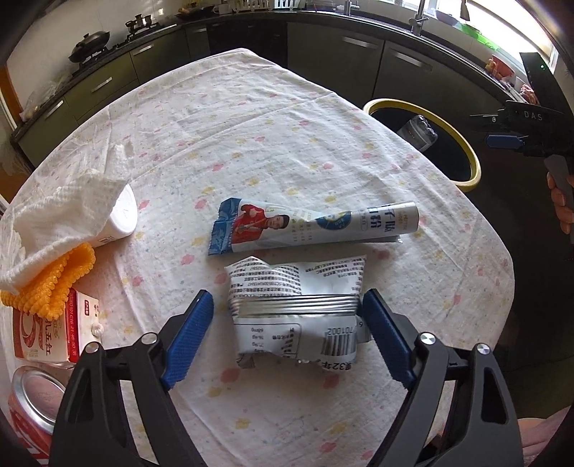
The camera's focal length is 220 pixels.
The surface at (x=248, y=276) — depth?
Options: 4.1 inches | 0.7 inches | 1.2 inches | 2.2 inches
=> 4.1 inches
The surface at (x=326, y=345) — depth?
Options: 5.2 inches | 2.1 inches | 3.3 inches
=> 3.3 inches
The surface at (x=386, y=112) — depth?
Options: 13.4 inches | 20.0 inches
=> 13.4 inches
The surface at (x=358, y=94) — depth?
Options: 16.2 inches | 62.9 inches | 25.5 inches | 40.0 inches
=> 25.5 inches
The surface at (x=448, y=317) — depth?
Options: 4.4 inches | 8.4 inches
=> 4.4 inches
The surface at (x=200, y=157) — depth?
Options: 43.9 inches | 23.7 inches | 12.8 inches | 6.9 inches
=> 6.9 inches
